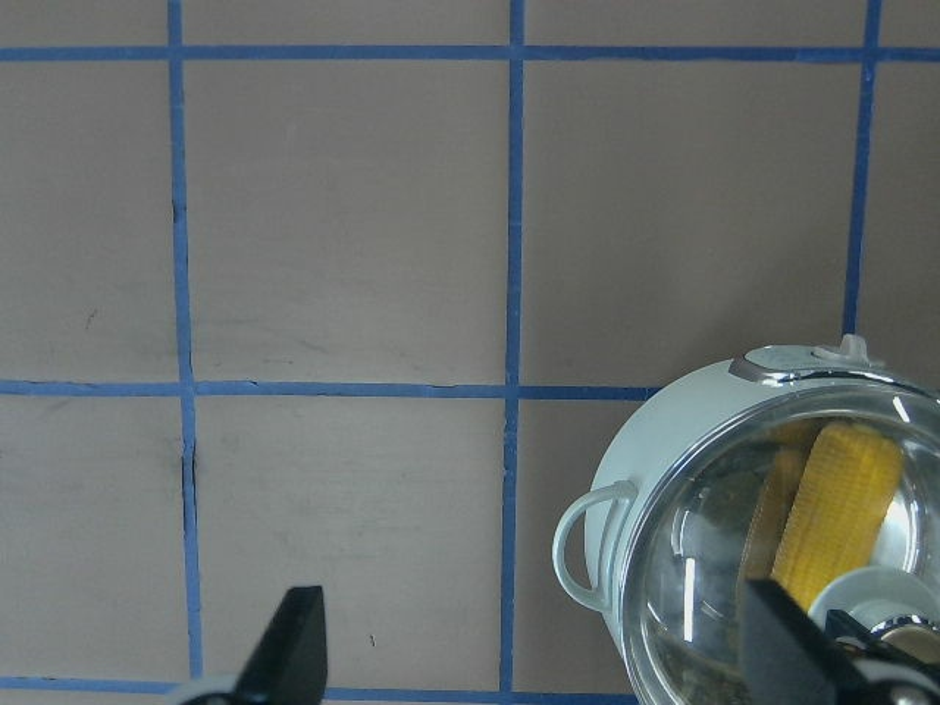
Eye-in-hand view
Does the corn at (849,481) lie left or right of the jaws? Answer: right
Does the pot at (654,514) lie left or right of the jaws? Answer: right
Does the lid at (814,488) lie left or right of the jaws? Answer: right
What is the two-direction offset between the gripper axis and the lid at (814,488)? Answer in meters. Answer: right: 0.196 m and down: 0.051 m
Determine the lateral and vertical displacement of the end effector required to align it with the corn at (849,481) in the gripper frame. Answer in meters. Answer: right: 0.210 m and down: 0.043 m
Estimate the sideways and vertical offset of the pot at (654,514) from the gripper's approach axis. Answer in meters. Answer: right: 0.085 m and down: 0.050 m
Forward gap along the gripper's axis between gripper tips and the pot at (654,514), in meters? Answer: roughly 0.202 m
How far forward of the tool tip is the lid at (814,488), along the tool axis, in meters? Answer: roughly 0.250 m
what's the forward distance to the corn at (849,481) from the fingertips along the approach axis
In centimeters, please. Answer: roughly 23.8 cm
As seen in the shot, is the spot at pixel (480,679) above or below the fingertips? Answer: below
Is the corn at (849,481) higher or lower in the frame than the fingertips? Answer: higher
